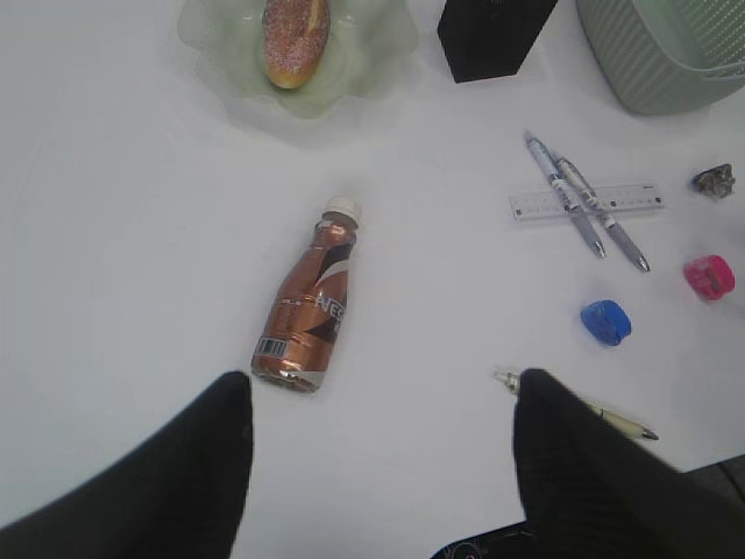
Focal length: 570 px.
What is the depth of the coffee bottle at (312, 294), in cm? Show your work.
Physical size ~ 5.4 cm
Edge pixels: (282, 284), (346, 306)
Size in the image = sqrt((346 - 282)**2 + (306 - 284)**2) = 68 px
Distance from the camera = focal length * physical size / size in the image = 570 * 5.4 / 68 = 45.3 cm
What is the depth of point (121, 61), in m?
0.558
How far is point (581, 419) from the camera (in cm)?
9.5
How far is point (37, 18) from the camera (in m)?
0.561
